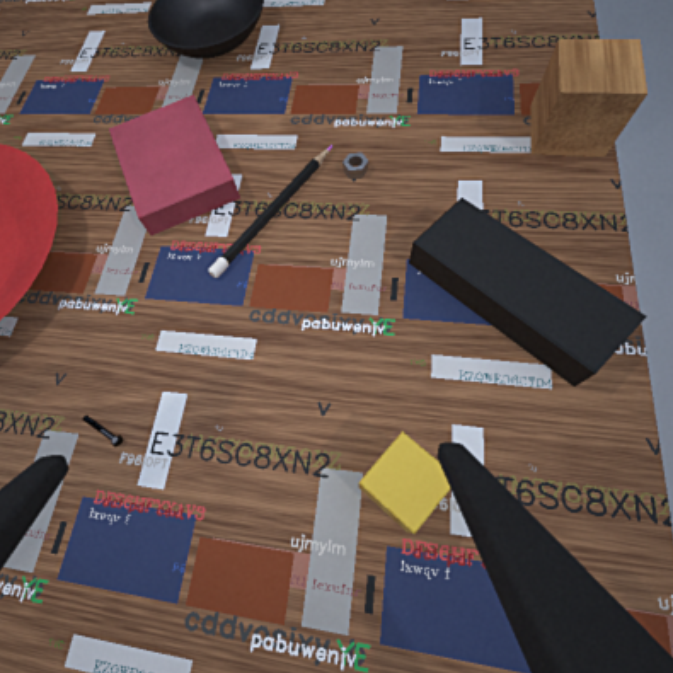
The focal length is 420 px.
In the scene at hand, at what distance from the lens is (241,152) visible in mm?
331

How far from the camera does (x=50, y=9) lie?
42.9 cm

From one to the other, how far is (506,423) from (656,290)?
1239 mm

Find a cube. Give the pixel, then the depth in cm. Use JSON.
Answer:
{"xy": [406, 483], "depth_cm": 19.5}

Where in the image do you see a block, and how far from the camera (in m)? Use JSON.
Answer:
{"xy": [525, 292], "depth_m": 0.242}

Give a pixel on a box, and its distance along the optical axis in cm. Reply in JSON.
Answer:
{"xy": [172, 166], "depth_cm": 30.1}

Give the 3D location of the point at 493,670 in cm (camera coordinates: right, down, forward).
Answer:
(7.2, 15.5, 19.0)

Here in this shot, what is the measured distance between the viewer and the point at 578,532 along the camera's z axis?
0.213 m

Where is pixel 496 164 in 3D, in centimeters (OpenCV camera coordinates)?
(11.2, -12.0, 31.2)

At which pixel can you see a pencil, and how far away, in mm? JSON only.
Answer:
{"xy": [266, 215], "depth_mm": 295}

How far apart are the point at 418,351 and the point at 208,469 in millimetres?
142

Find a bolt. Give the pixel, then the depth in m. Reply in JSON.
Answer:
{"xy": [104, 431], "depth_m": 0.238}

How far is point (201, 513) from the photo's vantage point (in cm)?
22.2

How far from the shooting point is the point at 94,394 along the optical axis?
0.831ft

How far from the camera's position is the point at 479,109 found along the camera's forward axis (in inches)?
13.19

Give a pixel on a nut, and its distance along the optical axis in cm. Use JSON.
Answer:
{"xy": [351, 162], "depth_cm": 31.6}

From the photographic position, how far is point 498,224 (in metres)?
0.261

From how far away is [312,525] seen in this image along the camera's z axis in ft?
0.715
